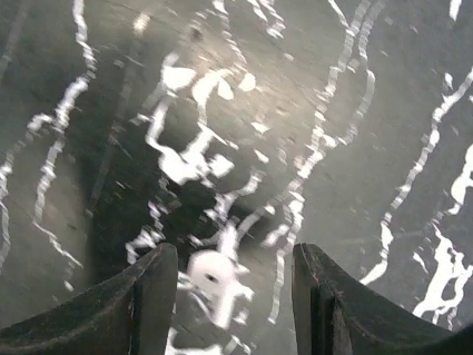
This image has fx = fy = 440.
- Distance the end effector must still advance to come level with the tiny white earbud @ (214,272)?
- Approx. 0.2 inches.
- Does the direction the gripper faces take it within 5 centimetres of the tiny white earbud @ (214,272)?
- Yep
